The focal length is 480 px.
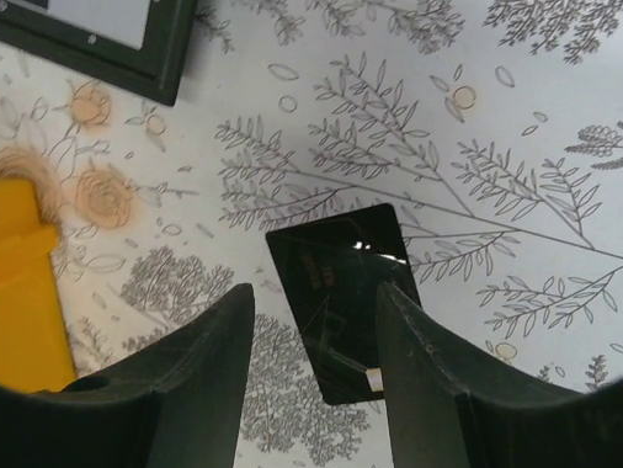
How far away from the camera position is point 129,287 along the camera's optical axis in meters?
0.222

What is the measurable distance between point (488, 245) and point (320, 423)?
0.113 metres

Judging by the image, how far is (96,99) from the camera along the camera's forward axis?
0.195 metres

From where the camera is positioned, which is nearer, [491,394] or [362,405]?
[491,394]

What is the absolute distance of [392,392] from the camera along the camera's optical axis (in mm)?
124

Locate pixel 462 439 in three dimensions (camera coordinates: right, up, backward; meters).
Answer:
(0.020, -0.027, -0.063)

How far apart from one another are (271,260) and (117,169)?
0.075m

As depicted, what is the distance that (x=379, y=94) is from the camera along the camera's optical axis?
169 millimetres

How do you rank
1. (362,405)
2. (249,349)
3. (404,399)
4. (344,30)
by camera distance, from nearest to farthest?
(404,399)
(249,349)
(344,30)
(362,405)

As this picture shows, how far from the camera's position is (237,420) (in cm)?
12.3

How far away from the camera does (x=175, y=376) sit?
7.9cm

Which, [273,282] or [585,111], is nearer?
[585,111]

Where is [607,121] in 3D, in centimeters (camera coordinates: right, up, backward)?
(9.7, 3.7, -15.5)

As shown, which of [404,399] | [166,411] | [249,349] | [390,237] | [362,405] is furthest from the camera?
[362,405]

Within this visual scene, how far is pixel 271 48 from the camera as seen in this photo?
0.565 ft

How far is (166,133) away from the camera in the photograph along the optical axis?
0.193 metres

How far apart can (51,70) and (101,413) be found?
0.189m

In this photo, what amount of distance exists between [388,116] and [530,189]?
2.20 inches

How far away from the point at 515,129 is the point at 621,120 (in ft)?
0.107

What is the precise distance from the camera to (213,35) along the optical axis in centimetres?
17.5

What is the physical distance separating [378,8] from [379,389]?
152 mm

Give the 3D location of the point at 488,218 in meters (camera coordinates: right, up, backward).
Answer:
(0.064, 0.006, -0.174)
